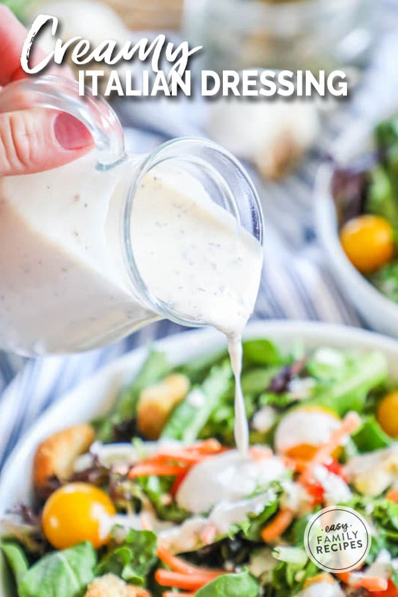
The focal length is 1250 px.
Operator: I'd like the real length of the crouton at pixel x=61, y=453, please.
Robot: Maybe 2.6 cm.
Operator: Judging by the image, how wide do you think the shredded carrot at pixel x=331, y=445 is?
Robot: Just about 0.4 cm.
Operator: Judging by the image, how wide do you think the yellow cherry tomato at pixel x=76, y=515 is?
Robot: The yellow cherry tomato at pixel x=76, y=515: about 2.4 cm.
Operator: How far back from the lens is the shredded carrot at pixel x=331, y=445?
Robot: 40.4 cm from the camera.
